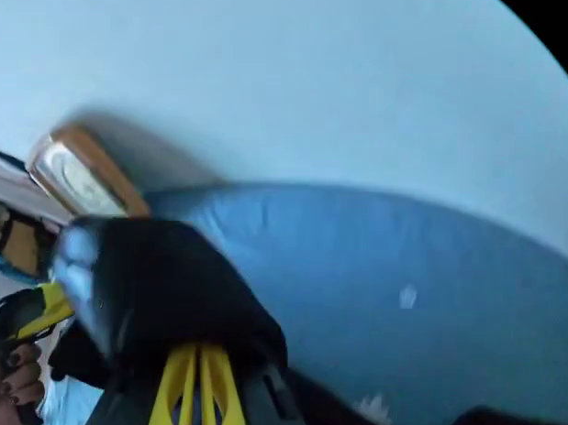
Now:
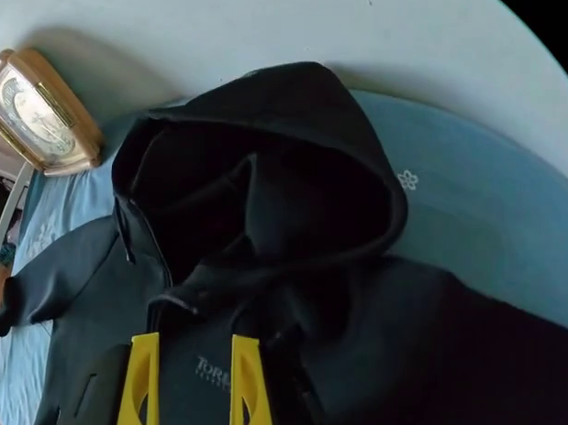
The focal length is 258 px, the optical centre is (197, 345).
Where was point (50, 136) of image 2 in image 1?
[97, 202]
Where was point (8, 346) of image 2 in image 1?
[63, 391]
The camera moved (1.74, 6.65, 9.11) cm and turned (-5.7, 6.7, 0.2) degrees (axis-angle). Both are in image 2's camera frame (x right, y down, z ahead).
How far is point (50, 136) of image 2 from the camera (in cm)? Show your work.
In image 1: (97, 202)
Lens distortion: too large to triangulate
Depth ≈ 43.7 cm
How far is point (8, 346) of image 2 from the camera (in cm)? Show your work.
In image 1: (63, 391)
Lens distortion: too large to triangulate
Depth ≈ 58.9 cm
